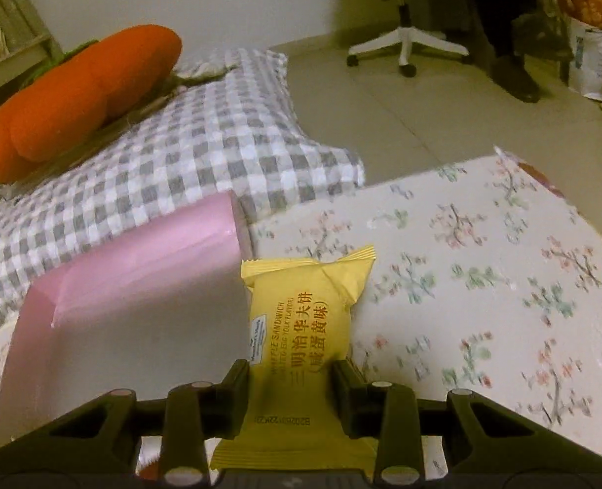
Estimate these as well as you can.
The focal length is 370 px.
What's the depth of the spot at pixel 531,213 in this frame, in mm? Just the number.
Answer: 280
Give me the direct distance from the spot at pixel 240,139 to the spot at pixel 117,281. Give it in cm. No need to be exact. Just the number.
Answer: 19
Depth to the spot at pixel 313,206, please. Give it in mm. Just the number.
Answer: 348
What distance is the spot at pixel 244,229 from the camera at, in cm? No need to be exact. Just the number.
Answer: 31
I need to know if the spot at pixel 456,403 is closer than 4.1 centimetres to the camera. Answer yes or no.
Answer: no
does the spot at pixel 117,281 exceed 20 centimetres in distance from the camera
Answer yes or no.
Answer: yes
